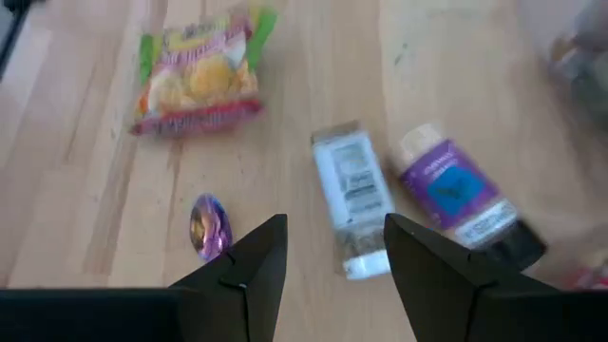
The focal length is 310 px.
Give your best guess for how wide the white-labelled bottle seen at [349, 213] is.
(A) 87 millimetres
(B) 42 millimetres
B
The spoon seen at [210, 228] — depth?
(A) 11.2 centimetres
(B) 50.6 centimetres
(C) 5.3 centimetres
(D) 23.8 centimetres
D
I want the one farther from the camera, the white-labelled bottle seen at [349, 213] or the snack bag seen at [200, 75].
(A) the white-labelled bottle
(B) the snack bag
B
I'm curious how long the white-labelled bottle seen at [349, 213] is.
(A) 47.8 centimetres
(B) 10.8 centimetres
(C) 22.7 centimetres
B
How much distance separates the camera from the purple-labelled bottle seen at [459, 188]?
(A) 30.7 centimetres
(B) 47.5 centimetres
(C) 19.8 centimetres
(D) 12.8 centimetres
C
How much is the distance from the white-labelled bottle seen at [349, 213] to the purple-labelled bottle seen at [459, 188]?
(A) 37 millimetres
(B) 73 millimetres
B
